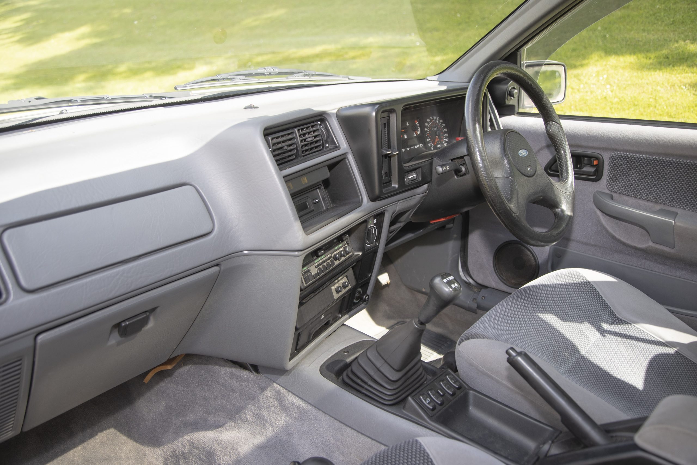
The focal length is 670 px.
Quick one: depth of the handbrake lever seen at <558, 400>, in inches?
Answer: Maybe 41.0 in.
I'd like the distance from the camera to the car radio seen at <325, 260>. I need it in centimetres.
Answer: Around 134.0 cm.
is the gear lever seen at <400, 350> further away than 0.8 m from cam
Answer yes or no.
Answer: Yes.
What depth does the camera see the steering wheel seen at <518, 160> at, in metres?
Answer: Around 1.316 m.
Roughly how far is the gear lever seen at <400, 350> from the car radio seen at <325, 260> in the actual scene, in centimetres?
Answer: Best guess: 23.4 cm.
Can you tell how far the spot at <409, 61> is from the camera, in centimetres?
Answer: Roughly 177.8 cm from the viewpoint.
